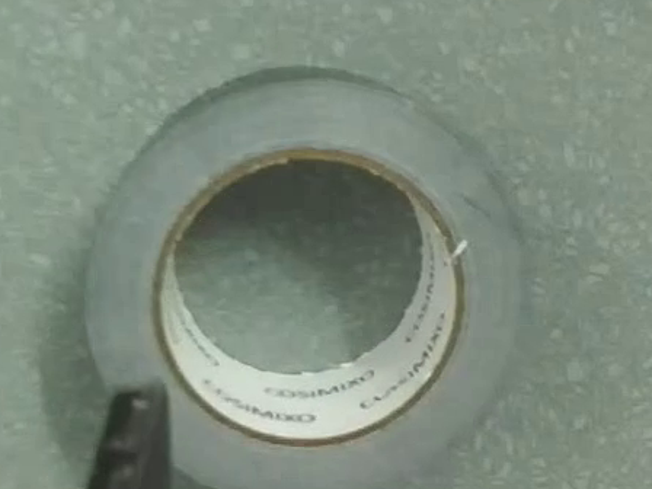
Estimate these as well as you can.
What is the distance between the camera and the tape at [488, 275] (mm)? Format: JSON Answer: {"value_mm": 285}
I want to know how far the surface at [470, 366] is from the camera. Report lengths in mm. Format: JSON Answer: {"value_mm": 289}
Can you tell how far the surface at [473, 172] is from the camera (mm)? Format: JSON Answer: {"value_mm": 280}
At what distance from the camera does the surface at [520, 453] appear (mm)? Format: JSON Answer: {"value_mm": 354}
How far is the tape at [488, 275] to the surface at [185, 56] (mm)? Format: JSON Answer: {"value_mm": 111}
